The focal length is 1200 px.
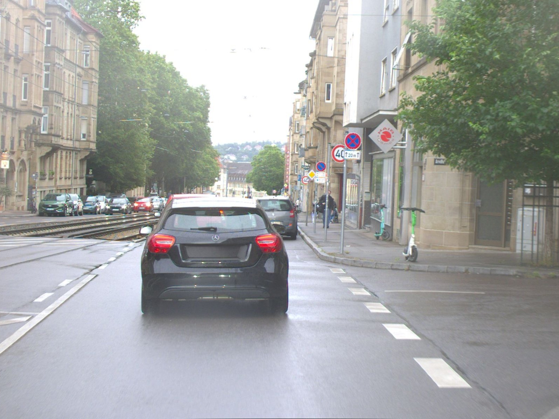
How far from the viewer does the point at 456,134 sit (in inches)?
947

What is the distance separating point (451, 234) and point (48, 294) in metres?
16.8

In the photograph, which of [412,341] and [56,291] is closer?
[412,341]

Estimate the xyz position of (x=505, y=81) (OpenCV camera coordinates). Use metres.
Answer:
(4.23, -2.38, 22.44)

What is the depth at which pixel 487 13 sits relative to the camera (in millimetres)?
24671

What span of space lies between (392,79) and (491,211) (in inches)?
646

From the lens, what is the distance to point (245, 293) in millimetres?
13591

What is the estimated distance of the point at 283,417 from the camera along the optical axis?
26.0ft

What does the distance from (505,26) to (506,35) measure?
346mm

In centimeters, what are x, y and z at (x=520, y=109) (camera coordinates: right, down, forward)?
(443, -183, 2199)

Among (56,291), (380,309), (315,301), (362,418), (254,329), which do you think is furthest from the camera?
(56,291)

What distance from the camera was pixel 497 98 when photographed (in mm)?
23330

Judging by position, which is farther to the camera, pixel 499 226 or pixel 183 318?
pixel 499 226

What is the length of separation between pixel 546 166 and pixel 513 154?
1010mm

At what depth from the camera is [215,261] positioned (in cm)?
1363

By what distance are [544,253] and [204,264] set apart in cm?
1232

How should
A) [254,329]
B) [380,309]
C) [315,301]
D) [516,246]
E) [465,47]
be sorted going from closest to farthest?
1. [254,329]
2. [380,309]
3. [315,301]
4. [465,47]
5. [516,246]

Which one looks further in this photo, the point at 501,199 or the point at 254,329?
the point at 501,199

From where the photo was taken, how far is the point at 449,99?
24018 millimetres

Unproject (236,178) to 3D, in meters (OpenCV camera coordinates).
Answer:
(-0.49, -0.34, 13.66)

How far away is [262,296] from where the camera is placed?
1358cm

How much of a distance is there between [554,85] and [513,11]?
161 cm

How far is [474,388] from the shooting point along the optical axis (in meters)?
8.92
